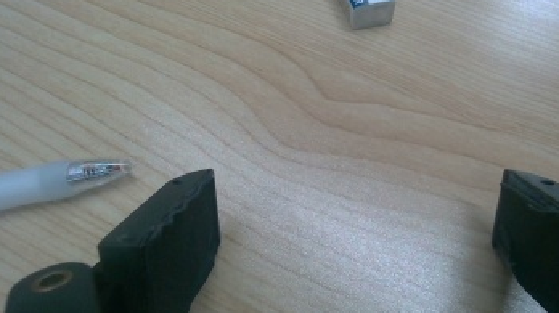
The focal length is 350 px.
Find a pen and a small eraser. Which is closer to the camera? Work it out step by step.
Pen: pixel (55, 180), depth ≈ 10.4 cm
Small eraser: pixel (376, 12), depth ≈ 14.0 cm
Comparison: 10.4 < 14.0
Answer: pen
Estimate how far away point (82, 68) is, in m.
0.14
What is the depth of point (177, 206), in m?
0.07
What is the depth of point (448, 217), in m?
0.11
